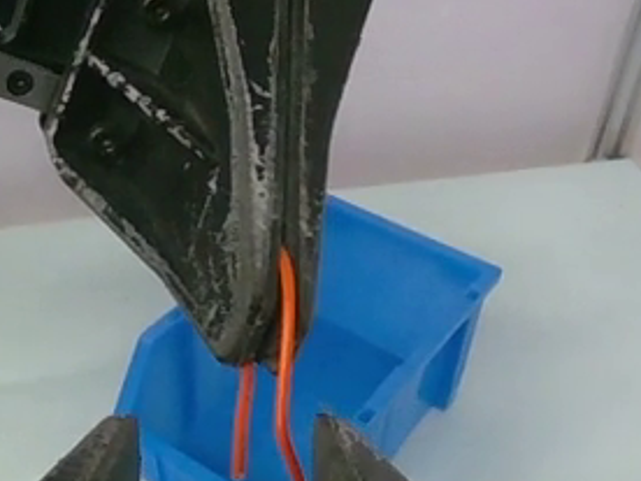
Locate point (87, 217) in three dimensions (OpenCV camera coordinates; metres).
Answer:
(-0.231, -0.023, 0.886)

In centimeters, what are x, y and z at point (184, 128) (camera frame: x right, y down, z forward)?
(-2.6, -2.1, 17.5)

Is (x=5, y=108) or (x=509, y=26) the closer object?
(x=5, y=108)

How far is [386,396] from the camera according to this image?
53.4cm

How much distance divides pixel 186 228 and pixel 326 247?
0.531 meters

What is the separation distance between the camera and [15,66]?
19.7cm

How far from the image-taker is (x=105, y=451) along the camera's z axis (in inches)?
4.63

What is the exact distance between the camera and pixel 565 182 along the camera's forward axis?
927mm

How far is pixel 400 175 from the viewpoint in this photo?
3.142 ft

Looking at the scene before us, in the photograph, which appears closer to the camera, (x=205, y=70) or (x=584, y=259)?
(x=205, y=70)

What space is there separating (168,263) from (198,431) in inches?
19.41

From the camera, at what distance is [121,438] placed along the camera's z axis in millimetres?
127

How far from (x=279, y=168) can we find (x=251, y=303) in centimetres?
2.4

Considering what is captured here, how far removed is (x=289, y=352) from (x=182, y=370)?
46.3 cm

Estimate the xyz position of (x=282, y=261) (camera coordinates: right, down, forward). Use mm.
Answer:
(-7, 4, 150)

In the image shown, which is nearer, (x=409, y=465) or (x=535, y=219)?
(x=409, y=465)

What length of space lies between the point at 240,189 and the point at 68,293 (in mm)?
626

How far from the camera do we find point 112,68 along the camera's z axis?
7.51 inches

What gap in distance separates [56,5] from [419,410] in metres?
0.487

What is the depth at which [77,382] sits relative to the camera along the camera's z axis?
0.667 m

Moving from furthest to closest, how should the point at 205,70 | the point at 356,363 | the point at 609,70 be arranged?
the point at 609,70 → the point at 356,363 → the point at 205,70

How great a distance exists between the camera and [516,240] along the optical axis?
848 millimetres

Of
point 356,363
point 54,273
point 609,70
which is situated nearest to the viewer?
point 356,363
